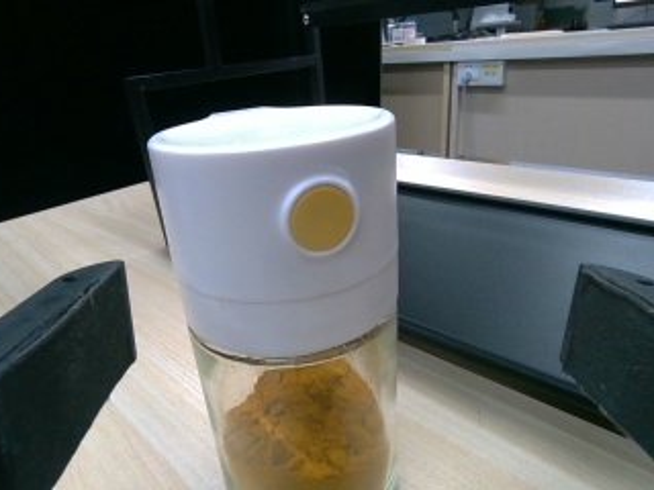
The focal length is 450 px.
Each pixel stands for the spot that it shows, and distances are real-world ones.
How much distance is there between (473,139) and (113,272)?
180.3cm

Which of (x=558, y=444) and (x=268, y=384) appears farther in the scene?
(x=558, y=444)

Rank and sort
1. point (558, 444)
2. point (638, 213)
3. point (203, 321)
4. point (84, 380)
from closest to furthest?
point (84, 380)
point (203, 321)
point (558, 444)
point (638, 213)

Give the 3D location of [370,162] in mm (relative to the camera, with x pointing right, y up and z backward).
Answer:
(9, 17, -93)

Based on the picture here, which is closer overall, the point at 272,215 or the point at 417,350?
the point at 272,215

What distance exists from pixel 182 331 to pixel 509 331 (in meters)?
0.188

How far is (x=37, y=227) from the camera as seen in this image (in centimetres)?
46.4

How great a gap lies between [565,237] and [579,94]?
4.463 ft

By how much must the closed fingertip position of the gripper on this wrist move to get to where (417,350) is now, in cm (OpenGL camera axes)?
(4.5, -4.9, -12.5)

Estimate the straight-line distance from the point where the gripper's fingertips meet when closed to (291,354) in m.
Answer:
0.024

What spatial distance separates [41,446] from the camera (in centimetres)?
6.3

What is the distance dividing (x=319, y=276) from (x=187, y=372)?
169 millimetres

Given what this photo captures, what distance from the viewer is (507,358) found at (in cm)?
22.1

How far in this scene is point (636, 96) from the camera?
1366 millimetres

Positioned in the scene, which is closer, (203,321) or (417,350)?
(203,321)

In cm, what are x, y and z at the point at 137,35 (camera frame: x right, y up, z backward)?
(-54.0, 59.9, -123.5)

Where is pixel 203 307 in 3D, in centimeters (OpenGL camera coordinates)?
(-2.9, -1.5, -10.2)

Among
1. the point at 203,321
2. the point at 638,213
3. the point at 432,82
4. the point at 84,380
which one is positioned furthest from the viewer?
the point at 432,82

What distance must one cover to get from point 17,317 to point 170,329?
0.215m

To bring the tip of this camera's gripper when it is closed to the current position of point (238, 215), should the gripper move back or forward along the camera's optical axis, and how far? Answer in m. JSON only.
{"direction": "back", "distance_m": 0.024}

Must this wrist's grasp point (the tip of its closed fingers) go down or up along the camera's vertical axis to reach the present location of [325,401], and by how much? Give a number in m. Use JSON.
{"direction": "down", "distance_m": 0.032}

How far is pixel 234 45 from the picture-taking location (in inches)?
55.21

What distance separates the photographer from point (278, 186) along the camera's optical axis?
8.6 centimetres

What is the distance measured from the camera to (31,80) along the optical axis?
3.473 ft

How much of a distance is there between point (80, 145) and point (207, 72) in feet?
3.357

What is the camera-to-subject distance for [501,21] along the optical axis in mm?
4765

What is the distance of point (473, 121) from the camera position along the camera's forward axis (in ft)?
5.596
